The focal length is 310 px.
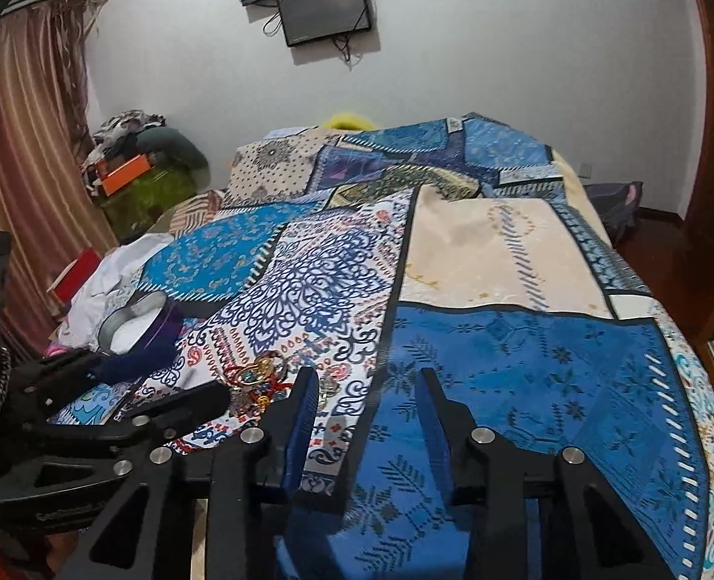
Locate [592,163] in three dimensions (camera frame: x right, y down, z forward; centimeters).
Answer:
(123.5, -68.7, 117.9)

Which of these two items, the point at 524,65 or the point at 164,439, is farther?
the point at 524,65

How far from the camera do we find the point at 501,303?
191 millimetres

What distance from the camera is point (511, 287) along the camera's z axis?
207 mm

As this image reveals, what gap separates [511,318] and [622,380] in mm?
85

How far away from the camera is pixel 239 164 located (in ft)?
2.233

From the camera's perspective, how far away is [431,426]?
9.0 cm

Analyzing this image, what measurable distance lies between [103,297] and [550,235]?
99.0 centimetres

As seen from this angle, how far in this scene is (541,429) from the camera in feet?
0.375

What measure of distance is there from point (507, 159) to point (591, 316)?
0.514 metres

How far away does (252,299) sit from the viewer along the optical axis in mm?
221

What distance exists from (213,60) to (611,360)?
6.144ft

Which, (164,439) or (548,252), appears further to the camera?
(548,252)

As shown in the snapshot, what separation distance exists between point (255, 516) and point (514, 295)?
202 mm

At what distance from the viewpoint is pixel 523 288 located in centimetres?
20.6

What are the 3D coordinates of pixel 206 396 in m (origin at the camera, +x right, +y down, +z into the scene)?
(-0.070, 0.048, 0.125)

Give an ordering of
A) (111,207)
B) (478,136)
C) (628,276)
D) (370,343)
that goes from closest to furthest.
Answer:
(370,343) → (628,276) → (478,136) → (111,207)

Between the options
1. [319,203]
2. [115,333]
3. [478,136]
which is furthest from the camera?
[478,136]

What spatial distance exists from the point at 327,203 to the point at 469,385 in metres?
0.395

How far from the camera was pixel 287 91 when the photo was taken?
128.4 centimetres

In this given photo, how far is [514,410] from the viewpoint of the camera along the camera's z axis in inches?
4.95

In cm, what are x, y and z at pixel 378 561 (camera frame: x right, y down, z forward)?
(0.7, 9.2, 7.5)

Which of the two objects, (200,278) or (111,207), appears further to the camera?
(111,207)
